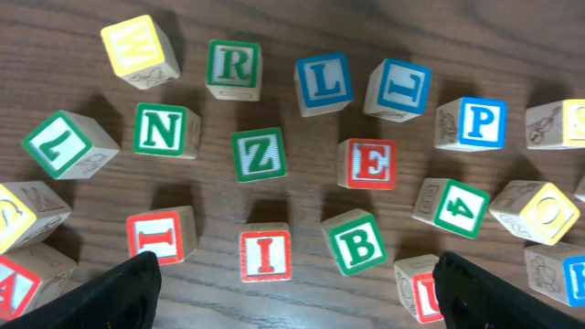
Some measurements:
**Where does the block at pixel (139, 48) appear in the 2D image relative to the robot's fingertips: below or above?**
In the 2D image, the block at pixel (139, 48) is above the robot's fingertips.

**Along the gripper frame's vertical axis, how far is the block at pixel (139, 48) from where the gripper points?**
For the arm to point straight at the block at pixel (139, 48), its up/down shift in the tool frame is 57mm up.

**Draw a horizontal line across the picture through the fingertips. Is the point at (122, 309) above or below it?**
The point at (122, 309) appears below the fingertips in the picture.

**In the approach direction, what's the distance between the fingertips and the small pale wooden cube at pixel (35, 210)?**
Counting only the direction the gripper points, the small pale wooden cube at pixel (35, 210) is ahead of the jaw tips by 71mm.

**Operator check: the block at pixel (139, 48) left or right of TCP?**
Compared with the jaws, the block at pixel (139, 48) is off to the left.

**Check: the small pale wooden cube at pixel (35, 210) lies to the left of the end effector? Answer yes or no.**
yes

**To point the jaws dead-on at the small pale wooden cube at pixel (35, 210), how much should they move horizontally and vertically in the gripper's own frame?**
To line the gripper up with the small pale wooden cube at pixel (35, 210) in its own frame, it should move 151mm to the left and 27mm down.

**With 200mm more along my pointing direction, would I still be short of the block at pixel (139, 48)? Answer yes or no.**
no

